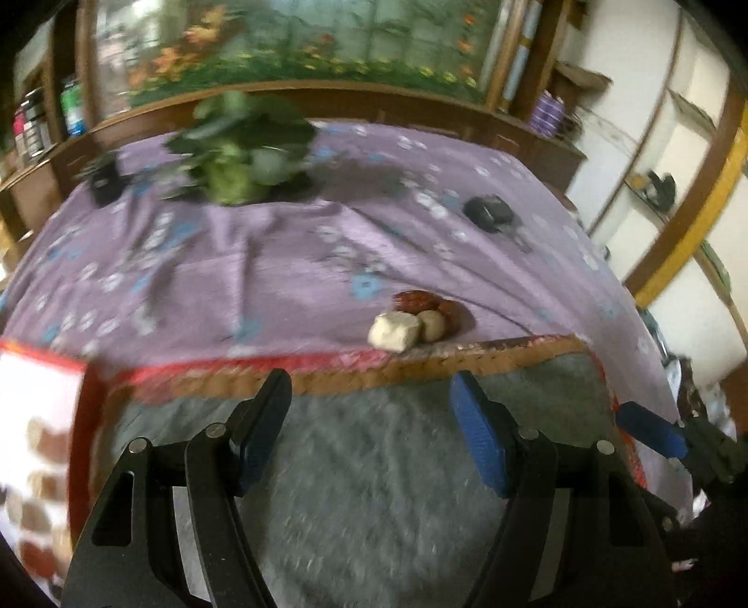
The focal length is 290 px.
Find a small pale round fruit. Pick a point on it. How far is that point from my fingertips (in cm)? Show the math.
Where the fingertips would meet: pixel (369, 380), depth ≈ 13.1 cm
Small pale round fruit: pixel (432, 322), depth ≈ 18.5 cm
Forward = object depth − fingertip depth = 18.5 − 13.1 = 5.4 cm
Right of the fingertips ≈ 4.1 cm
Down from the fingertips ≈ -2.4 cm
Straight-line distance = √(forward² + right² + down²) = √(5.4² + 4.1² + (-2.4)²) = 7.2 cm
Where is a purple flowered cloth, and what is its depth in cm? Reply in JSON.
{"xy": [139, 281], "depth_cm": 18.8}
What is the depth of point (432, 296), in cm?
20.5
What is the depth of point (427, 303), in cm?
19.8
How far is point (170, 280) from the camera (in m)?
0.196
